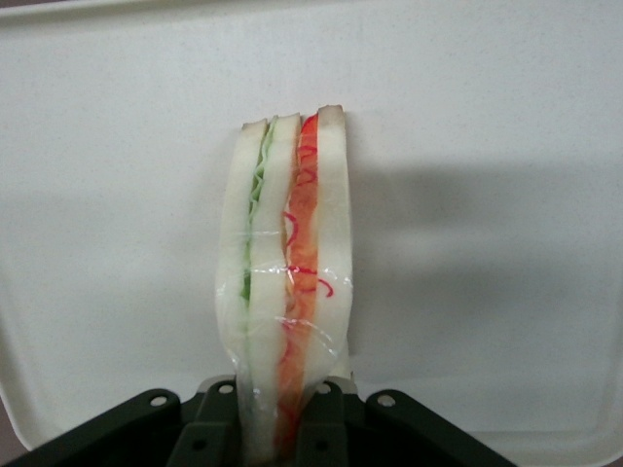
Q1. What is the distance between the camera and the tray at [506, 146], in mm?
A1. I'd estimate 178 mm.

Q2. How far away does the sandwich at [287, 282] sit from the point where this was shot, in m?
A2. Approximately 0.121 m.

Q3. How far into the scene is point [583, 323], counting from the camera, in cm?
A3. Roughly 20.2 cm from the viewpoint.

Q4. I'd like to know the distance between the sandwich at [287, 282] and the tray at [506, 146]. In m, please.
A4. They're about 0.129 m apart.

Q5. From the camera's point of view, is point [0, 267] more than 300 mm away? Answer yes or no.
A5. no

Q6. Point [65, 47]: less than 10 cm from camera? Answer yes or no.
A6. no

